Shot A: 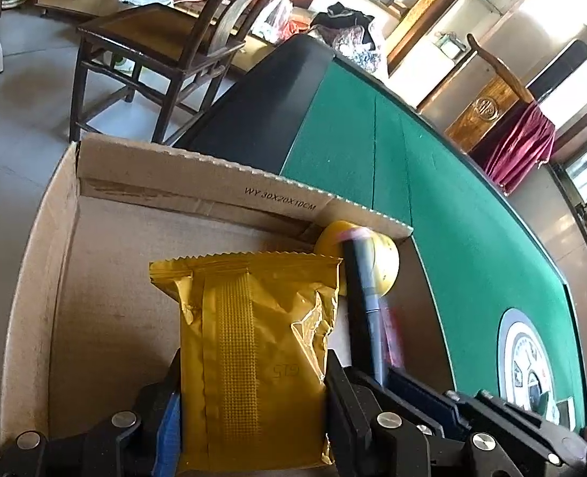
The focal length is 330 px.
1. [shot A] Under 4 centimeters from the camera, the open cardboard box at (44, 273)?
no
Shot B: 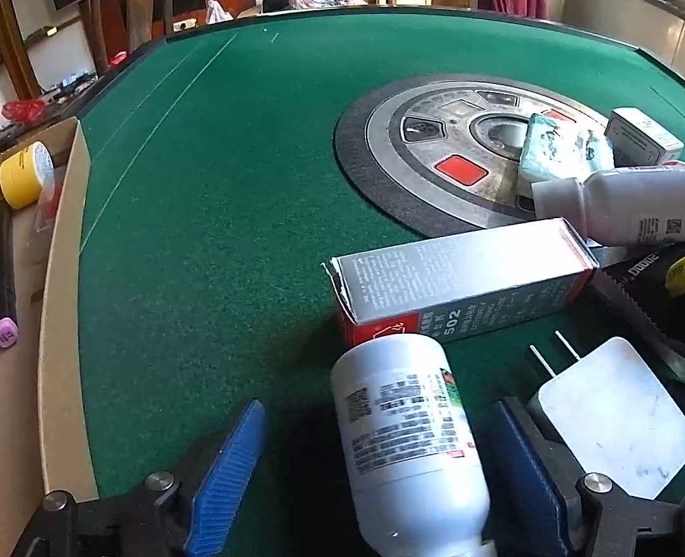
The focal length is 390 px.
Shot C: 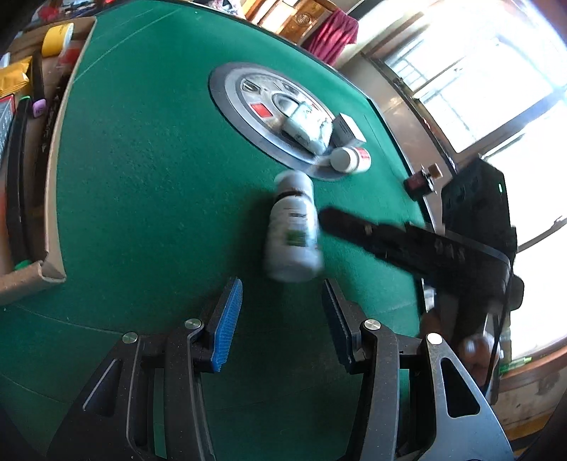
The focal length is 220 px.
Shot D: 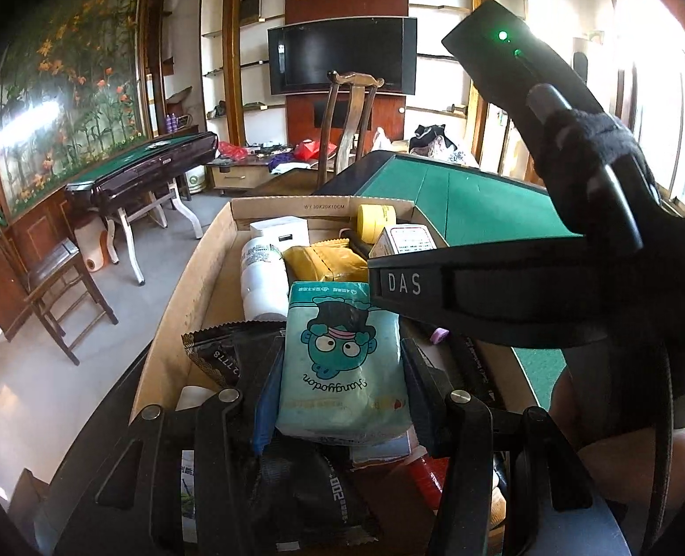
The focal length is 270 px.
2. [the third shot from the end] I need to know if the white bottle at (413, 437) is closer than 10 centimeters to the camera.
yes
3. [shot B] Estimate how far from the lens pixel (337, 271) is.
12.2 centimeters
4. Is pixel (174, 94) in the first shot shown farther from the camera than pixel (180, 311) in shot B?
yes
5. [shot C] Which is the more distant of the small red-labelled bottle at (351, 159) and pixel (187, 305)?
the small red-labelled bottle at (351, 159)
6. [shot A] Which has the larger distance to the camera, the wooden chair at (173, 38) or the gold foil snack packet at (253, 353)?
the wooden chair
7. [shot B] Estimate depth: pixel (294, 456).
11.4 centimeters
